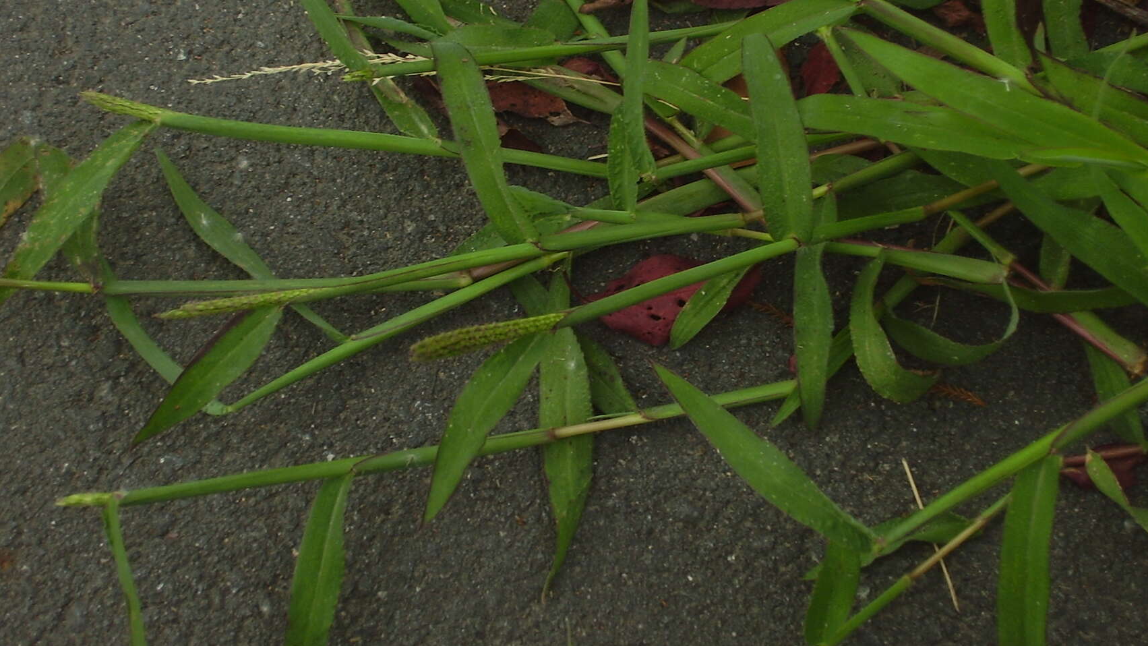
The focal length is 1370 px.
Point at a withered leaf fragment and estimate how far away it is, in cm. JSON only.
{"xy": [667, 304], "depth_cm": 35.6}
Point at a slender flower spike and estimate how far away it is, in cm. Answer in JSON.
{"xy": [480, 336], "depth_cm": 29.3}
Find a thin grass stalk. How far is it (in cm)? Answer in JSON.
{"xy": [415, 457], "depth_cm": 32.4}
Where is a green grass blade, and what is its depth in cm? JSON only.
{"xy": [1001, 104], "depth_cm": 27.6}
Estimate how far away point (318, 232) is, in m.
0.368
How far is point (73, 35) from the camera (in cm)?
37.4
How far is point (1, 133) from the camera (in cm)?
36.8
